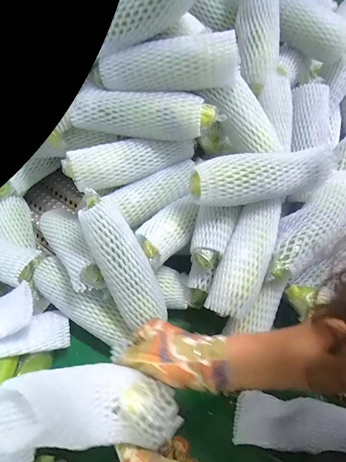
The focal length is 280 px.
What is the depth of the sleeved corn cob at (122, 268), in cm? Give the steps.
Endpoints: (86, 187), (151, 318)
True span ~ 21.3 cm
Span in the image = sqrt((151 - 86)**2 + (318 - 187)**2) = 146 px
Depth = focal length * true span / span in the image = 280 * 21.3 / 146 = 40.8 cm
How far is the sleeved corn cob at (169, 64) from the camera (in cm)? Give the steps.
Endpoints: (99, 74), (239, 57)
True span ~ 21.0 cm
Span in the image = sqrt((239 - 99)**2 + (74 - 57)**2) = 141 px
Depth = focal length * true span / span in the image = 280 * 21.0 / 141 = 41.7 cm
